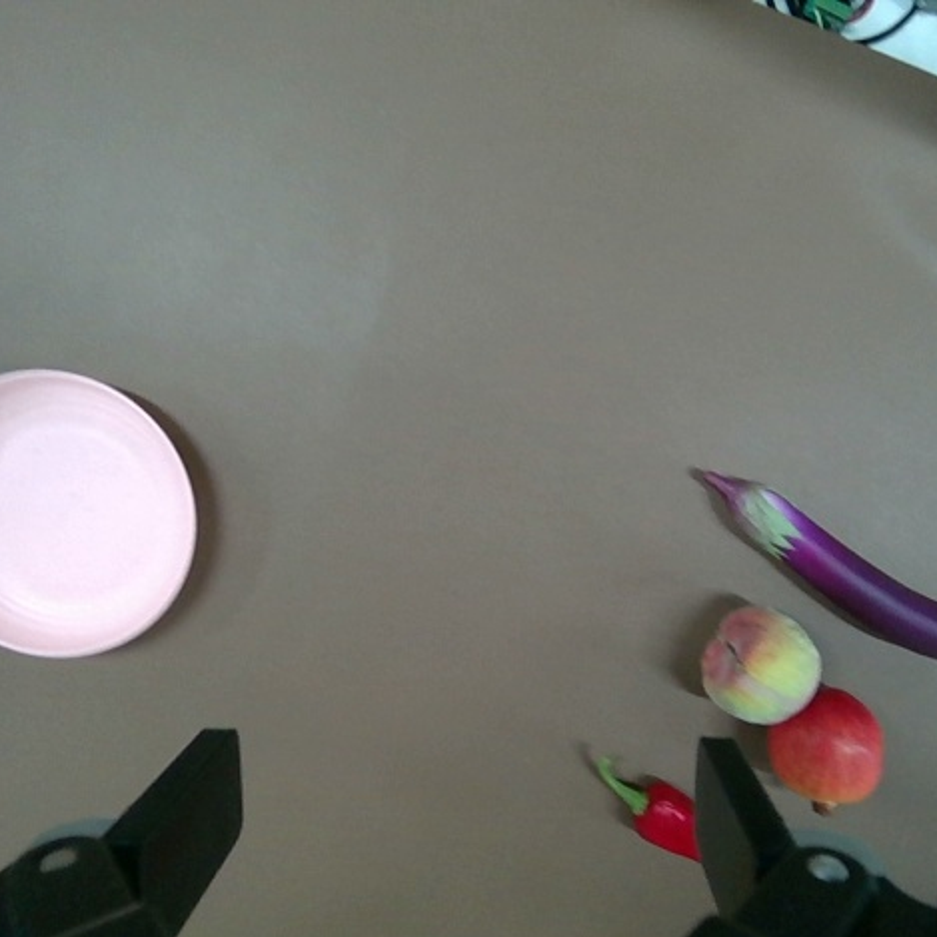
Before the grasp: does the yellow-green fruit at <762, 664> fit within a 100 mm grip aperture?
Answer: Yes.
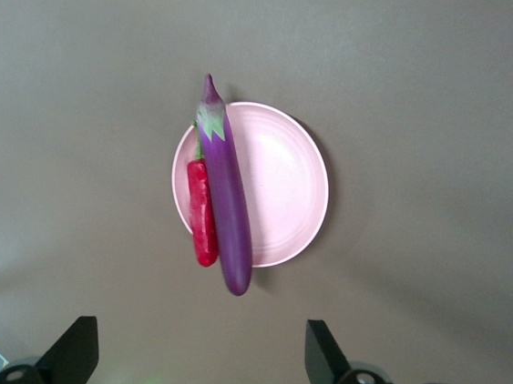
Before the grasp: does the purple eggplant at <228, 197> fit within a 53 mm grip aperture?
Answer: Yes.
